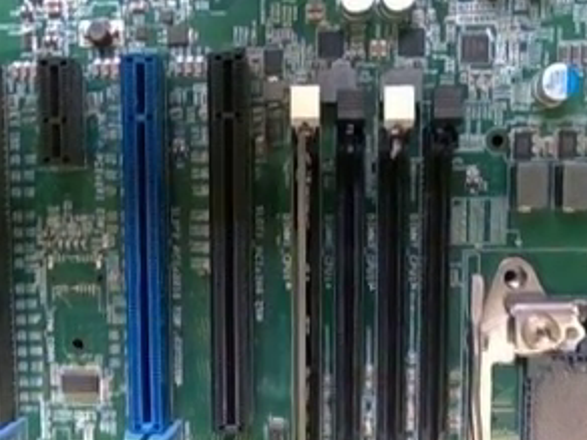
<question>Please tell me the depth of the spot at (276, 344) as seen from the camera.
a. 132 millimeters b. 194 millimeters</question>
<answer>b. 194 millimeters</answer>
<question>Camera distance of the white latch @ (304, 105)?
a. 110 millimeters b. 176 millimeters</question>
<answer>b. 176 millimeters</answer>
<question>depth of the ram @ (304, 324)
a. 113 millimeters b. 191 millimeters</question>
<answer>b. 191 millimeters</answer>
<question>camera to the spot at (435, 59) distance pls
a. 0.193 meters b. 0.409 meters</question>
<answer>a. 0.193 meters</answer>
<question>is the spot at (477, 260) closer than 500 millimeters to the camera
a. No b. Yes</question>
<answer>b. Yes</answer>
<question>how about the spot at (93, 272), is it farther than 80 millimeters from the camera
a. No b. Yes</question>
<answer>b. Yes</answer>
